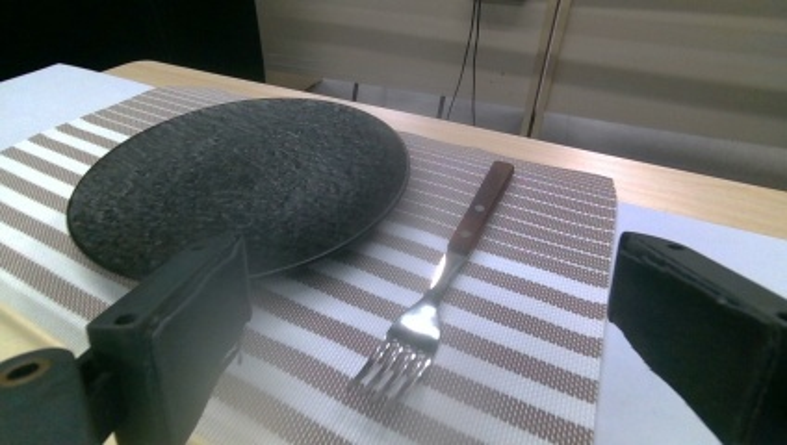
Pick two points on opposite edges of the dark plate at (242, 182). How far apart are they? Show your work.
Physical size ≈ 20.0 cm
Edge pixels: (74, 192), (408, 182)
Size in pixels = sqrt((408 - 74)^2 + (192 - 182)^2) = 334 px
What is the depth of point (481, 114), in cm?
135.8
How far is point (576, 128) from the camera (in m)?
1.30
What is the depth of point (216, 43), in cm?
105.3
